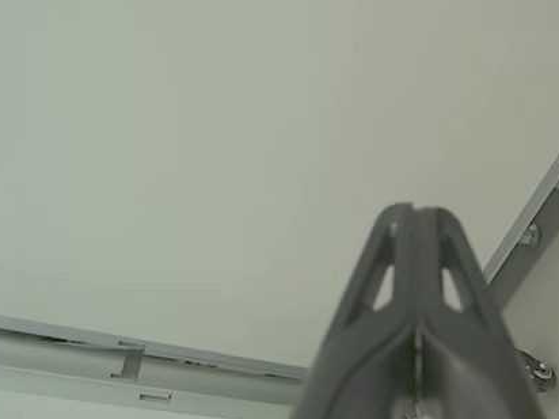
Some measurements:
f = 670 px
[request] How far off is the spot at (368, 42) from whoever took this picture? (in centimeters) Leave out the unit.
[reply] 62.4
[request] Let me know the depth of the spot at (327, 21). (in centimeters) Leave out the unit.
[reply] 61.3
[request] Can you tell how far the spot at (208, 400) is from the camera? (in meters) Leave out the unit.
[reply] 0.812
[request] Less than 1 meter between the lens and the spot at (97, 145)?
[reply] yes
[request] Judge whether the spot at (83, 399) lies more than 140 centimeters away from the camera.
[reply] no
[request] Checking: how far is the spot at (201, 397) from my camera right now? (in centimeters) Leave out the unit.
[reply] 81.5
